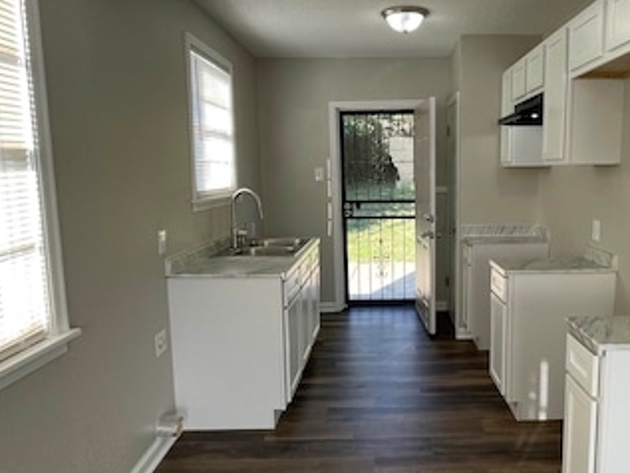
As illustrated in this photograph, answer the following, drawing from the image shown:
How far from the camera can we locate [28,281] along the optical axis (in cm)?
190

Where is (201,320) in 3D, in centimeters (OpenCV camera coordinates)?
(-58, 47, 298)

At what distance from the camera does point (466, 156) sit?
4.07 metres

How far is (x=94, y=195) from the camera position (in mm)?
2253

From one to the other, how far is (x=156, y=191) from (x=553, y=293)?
225cm

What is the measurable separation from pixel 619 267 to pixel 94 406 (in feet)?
8.64

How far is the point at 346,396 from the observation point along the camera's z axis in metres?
3.30

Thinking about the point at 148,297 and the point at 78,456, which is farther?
the point at 148,297

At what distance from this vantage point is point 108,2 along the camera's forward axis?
241 centimetres

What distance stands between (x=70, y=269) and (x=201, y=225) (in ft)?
4.65

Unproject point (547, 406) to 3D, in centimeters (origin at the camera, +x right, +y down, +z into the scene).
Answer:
(139, 100, 275)

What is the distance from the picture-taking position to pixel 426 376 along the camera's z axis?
3488mm

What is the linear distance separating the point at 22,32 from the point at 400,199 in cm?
391

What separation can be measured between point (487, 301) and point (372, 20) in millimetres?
2308

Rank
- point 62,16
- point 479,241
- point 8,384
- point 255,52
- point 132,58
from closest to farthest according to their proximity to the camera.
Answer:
point 8,384 < point 62,16 < point 132,58 < point 479,241 < point 255,52

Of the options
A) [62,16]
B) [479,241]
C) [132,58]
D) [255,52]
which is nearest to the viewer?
[62,16]

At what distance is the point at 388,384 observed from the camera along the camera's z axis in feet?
11.2

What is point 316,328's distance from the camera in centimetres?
425

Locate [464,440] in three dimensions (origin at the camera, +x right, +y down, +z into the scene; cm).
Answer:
(84, 112, 264)

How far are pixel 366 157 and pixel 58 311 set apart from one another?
371 centimetres

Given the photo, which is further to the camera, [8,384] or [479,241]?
[479,241]

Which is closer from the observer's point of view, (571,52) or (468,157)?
(571,52)

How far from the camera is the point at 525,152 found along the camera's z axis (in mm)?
3480
